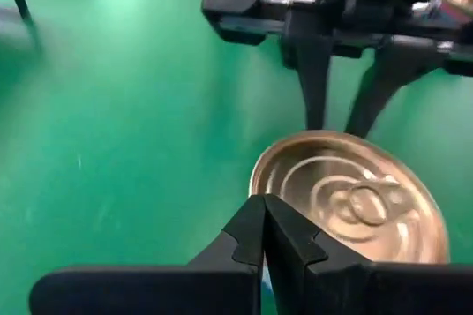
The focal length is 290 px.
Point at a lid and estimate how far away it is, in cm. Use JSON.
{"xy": [344, 183], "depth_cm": 13.2}
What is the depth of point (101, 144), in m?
0.180
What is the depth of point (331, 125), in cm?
22.2
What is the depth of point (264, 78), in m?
0.250
